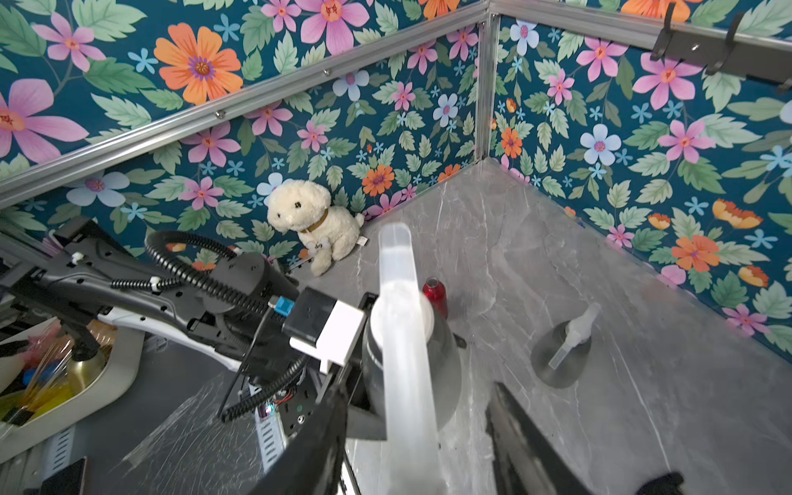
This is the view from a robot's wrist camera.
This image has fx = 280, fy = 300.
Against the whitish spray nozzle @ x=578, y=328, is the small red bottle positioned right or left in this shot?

Left.

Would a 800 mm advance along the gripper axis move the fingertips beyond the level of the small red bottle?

Yes.

